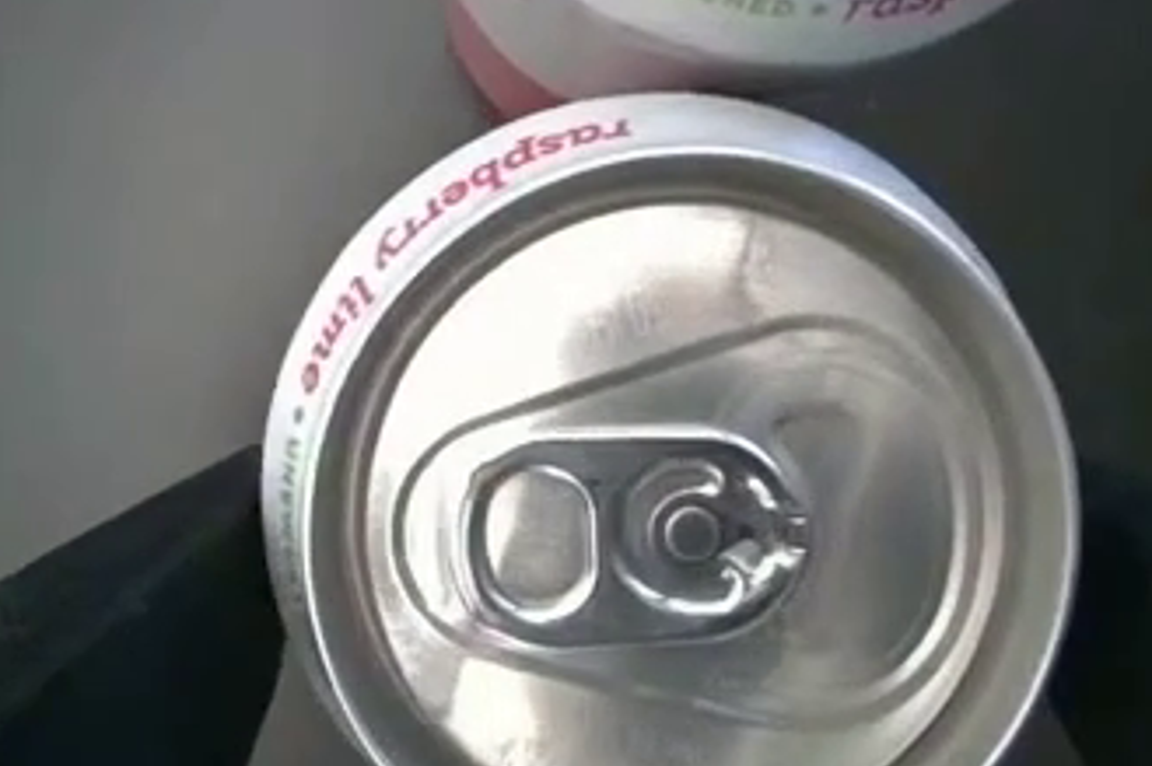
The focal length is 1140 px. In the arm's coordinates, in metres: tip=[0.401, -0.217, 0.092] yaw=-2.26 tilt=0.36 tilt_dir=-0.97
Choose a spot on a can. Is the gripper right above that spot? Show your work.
Can: at (674, 519)
Spot straight below the gripper: (643, 500)
Error right in the picture ≈ -0.002 m
Error up in the picture ≈ 0.002 m
Picture right, in the arm's axes = (cos(yaw), sin(yaw)) = (cos(-2.26), sin(-2.26)) = (-0.636, -0.772)
Picture up, in the arm's axes = (-sin(yaw), cos(yaw)) = (0.772, -0.636)
Move = error right × picture right + error up × picture up = -0.002 × (-0.636, -0.772) + 0.002 × (0.772, -0.636) = (0.003, 0.000) m
Target = tip + move = (0.401, -0.217) + (0.003, 0.000) = (0.404, -0.217) m
Distance to move = √(0.003² + 0.000²) = 0.003 m
Lined up (within 0.02 m)? 0.003 < 0.02, so yes
